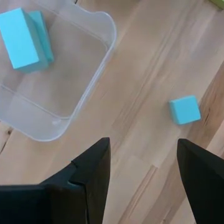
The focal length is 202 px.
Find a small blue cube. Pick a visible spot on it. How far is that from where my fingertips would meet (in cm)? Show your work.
Where the fingertips would meet: pixel (150, 149), depth ≈ 11.0 cm
Small blue cube: pixel (185, 110), depth ≈ 24.7 cm
Ahead = object depth - fingertip depth = 24.7 - 11.0 = 13.7 cm
Right of the fingertips ≈ 5.6 cm
Down from the fingertips ≈ -2.3 cm
Distance = √(ahead² + right² + down²) = √(13.7² + 5.6² + (-2.3)²) = 15.0 cm
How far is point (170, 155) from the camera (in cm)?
27.6
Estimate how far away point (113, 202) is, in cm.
27.5
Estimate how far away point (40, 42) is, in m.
0.241
